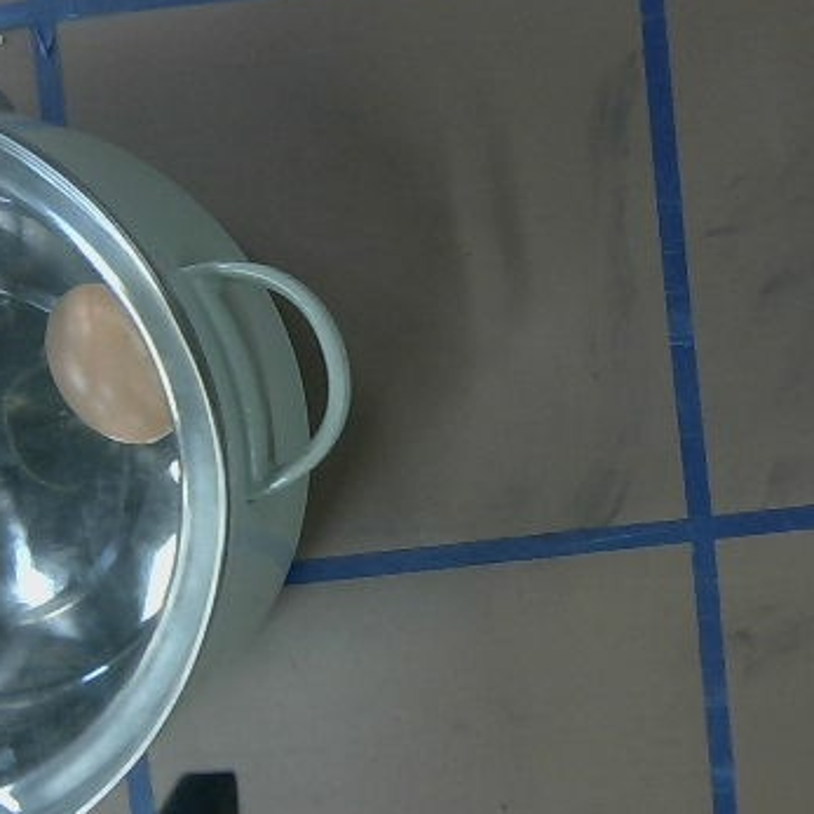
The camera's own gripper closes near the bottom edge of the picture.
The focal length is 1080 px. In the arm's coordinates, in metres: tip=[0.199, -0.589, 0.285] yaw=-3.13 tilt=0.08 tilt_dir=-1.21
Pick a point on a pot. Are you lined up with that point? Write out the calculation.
Pot: pixel (24, 446)
Spot straight below the gripper: (534, 519)
Error right in the image: about -0.190 m
Error up in the image: about 0.036 m
Image right, in the arm's axes = (cos(yaw), sin(yaw)) = (cos(-3.13), sin(-3.13)) = (-1.000, -0.012)
Image up, in the arm's axes = (-sin(yaw), cos(yaw)) = (0.012, -1.000)
Move = error right * image right + error up * image up = -0.190 * (-1.000, -0.012) + 0.036 * (0.012, -1.000) = (0.190, -0.034) m
Goal = tip + move = (0.199, -0.589) + (0.190, -0.034) = (0.389, -0.623) m
Distance to move = sqrt(0.190^2 + (-0.034)^2) = 0.193 m
Lined up (within 0.02 m)? 0.193 >= 0.02, so no
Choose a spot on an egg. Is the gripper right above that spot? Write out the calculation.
Egg: pixel (104, 369)
Spot straight below the gripper: (534, 519)
Error right in the image: about -0.143 m
Error up in the image: about 0.064 m
Image right, in the arm's axes = (cos(yaw), sin(yaw)) = (cos(-3.13), sin(-3.13)) = (-1.000, -0.012)
Image up, in the arm's axes = (-sin(yaw), cos(yaw)) = (0.012, -1.000)
Move = error right * image right + error up * image up = -0.143 * (-1.000, -0.012) + 0.064 * (0.012, -1.000) = (0.144, -0.062) m
Goal = tip + move = (0.199, -0.589) + (0.144, -0.062) = (0.343, -0.651) m
Distance to move = sqrt(0.144^2 + (-0.062)^2) = 0.157 m
Lined up (within 0.02 m)? 0.157 >= 0.02, so no
